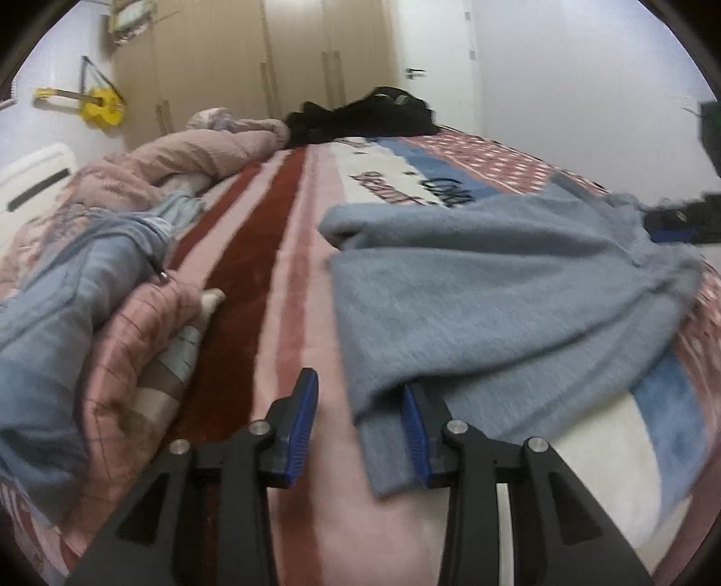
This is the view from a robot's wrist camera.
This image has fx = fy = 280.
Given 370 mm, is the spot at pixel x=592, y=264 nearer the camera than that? yes
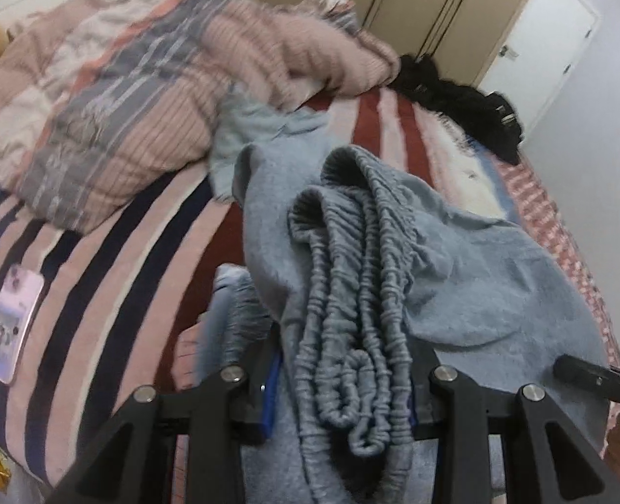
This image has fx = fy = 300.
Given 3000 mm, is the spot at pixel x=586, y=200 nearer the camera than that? yes
